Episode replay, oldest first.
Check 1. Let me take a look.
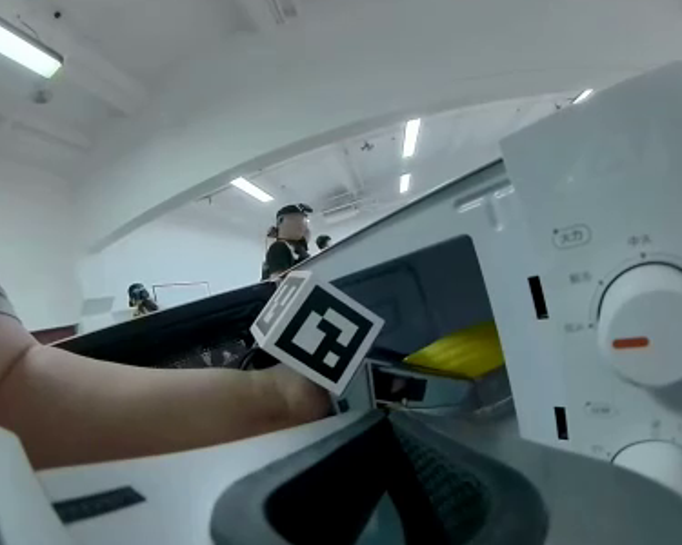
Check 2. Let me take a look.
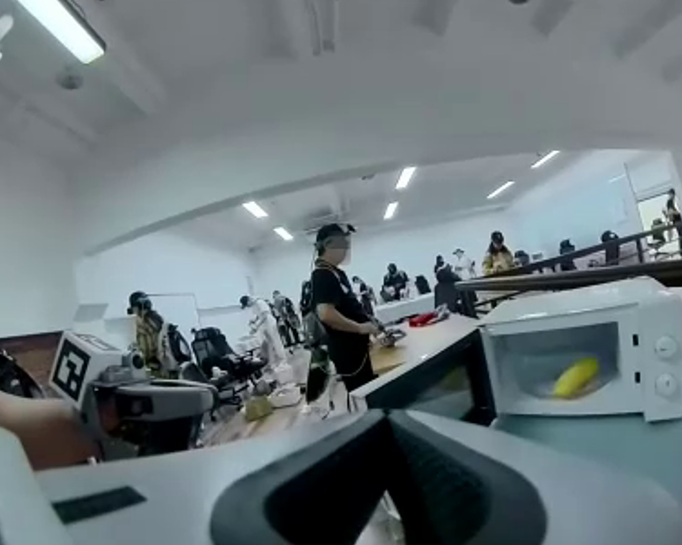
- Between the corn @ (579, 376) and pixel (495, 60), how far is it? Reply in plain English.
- Around 306.8 centimetres, point to point.
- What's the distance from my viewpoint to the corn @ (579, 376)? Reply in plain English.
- Looks like 44.4 centimetres.
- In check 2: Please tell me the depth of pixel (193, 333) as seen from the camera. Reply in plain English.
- Depth: 370.6 centimetres.
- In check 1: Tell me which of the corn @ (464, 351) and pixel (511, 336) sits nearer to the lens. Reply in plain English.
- That would be pixel (511, 336).
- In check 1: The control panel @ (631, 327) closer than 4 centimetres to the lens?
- no
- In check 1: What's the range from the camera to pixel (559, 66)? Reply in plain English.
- The camera is 154.1 centimetres from pixel (559, 66).
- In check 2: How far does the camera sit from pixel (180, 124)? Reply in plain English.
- I'd estimate 217.2 centimetres.
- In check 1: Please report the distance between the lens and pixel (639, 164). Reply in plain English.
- It's about 5.1 centimetres away.
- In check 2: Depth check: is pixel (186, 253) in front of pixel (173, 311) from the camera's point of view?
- no
